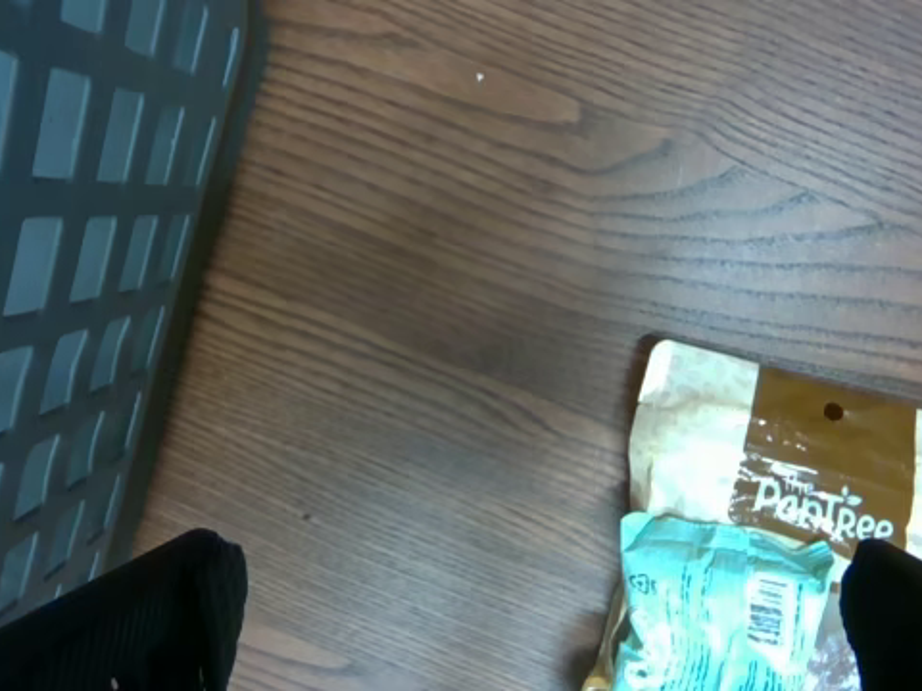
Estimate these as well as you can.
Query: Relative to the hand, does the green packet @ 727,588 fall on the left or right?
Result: Right
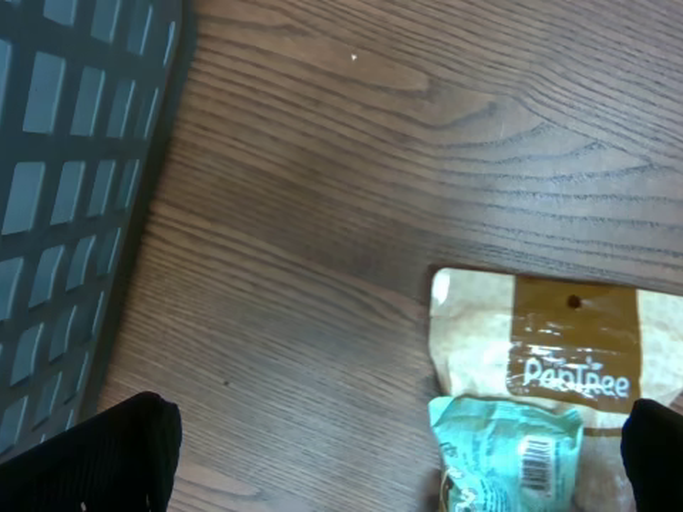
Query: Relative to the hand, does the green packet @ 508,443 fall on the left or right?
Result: Right
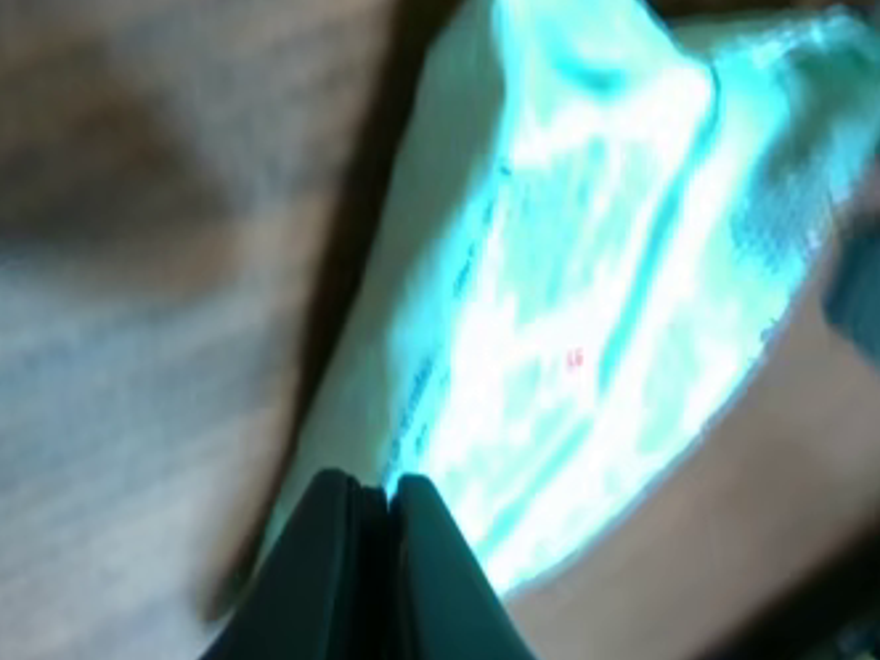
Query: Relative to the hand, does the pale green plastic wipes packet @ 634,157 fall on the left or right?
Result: Right
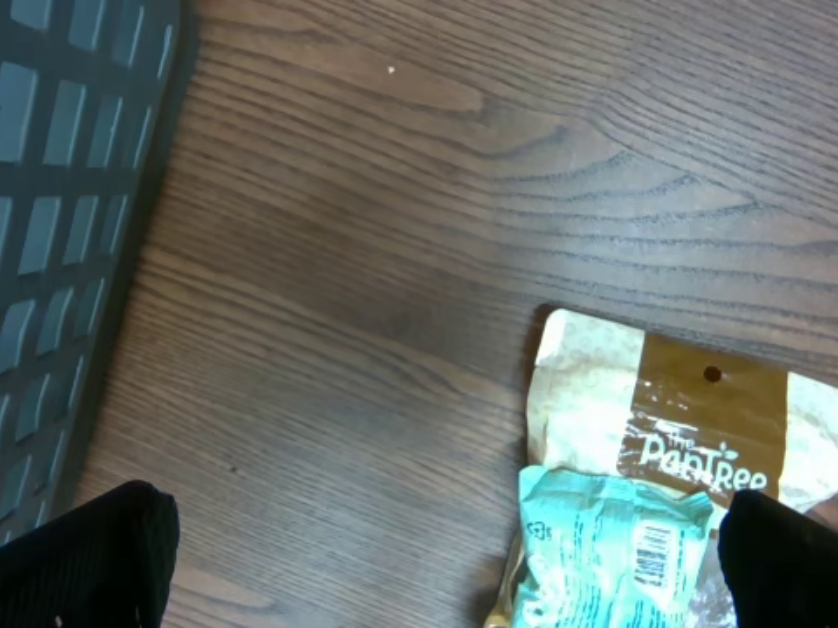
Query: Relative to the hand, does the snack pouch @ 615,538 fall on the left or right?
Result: Right
